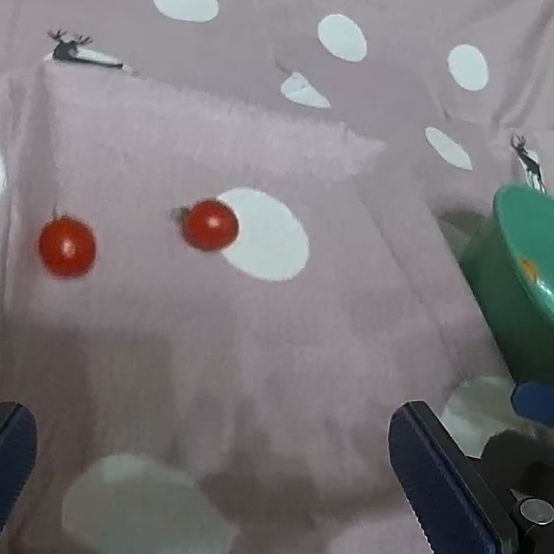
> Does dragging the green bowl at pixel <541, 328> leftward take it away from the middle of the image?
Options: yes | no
no
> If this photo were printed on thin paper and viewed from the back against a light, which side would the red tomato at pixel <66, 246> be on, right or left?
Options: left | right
right
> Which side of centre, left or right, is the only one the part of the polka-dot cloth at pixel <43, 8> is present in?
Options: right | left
left
